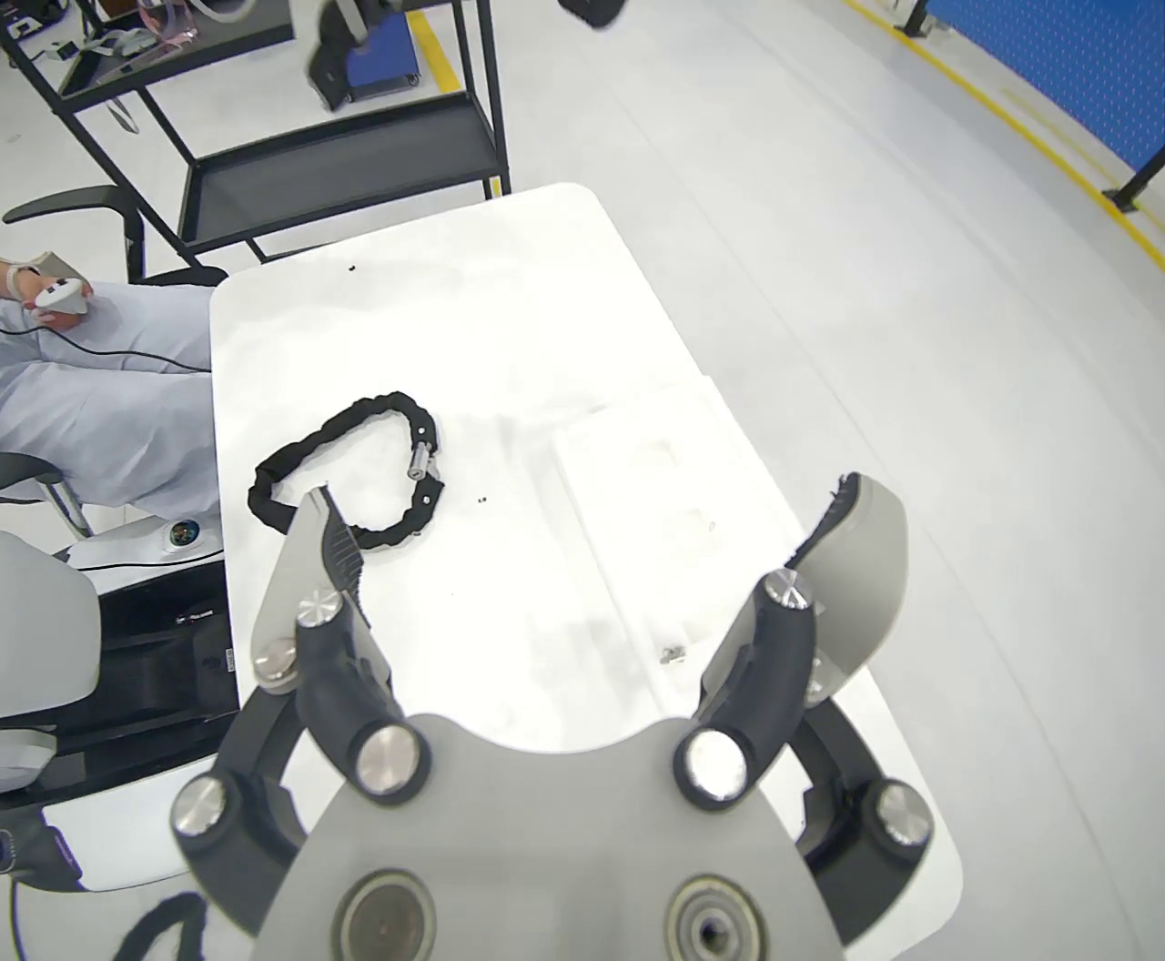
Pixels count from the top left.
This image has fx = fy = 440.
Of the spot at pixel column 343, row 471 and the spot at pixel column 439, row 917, the spot at pixel column 343, row 471 is lower.
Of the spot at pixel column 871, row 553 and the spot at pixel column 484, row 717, the spot at pixel column 871, row 553 is higher.
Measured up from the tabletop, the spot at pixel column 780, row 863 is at 40.8 cm.
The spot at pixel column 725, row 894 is 41.0 cm above the tabletop.
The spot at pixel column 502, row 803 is 40.4 cm above the tabletop.
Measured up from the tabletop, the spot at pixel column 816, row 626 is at 39.0 cm.
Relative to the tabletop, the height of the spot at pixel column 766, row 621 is 39.1 cm.
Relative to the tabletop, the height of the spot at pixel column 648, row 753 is 40.0 cm.
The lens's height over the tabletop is 47.2 cm.
